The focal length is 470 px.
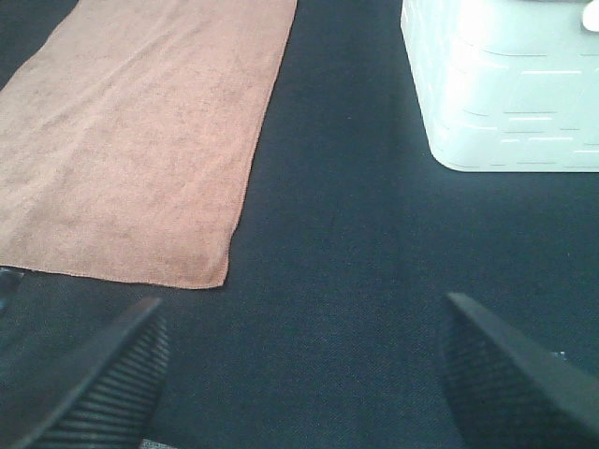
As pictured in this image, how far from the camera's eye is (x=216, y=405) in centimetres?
31.9

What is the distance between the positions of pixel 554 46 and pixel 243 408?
330mm

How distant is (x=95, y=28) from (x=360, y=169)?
393 millimetres

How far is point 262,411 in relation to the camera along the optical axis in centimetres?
31.8

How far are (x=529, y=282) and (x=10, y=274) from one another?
0.41 m

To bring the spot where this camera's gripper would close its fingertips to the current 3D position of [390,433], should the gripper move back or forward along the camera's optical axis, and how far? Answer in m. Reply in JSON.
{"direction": "forward", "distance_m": 0.190}

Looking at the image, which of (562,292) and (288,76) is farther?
(288,76)

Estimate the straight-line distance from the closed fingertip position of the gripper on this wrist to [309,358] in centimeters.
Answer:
23.3

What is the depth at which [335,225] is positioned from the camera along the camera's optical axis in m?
0.41

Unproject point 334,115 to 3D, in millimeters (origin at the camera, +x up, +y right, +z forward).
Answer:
(100, 38, 505)

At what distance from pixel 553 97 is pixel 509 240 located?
12.1cm

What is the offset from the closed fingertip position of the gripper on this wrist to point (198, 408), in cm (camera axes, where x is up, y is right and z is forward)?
(-10.4, -6.8, 19.8)

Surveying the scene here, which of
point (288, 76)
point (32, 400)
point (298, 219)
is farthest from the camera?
point (288, 76)

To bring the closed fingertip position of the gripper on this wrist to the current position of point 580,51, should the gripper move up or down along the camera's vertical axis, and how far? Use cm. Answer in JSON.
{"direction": "up", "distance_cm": 14.2}

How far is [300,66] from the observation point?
0.56 meters

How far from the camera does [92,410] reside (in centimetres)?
7.9

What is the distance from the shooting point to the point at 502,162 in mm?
436

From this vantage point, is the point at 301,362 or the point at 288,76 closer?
the point at 301,362

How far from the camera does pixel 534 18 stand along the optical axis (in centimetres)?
31.5

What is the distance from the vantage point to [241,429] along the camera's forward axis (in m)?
0.31

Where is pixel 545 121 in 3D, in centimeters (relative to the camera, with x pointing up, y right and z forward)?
(7.2, 20.3, 39.1)

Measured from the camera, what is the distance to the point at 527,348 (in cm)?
8.9

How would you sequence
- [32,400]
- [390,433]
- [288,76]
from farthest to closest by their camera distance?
[288,76], [390,433], [32,400]

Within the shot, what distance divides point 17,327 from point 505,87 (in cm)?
41.0

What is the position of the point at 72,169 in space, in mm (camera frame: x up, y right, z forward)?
(37, -215, 447)

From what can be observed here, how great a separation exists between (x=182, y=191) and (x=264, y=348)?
0.17 metres

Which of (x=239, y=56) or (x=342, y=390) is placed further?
(x=239, y=56)
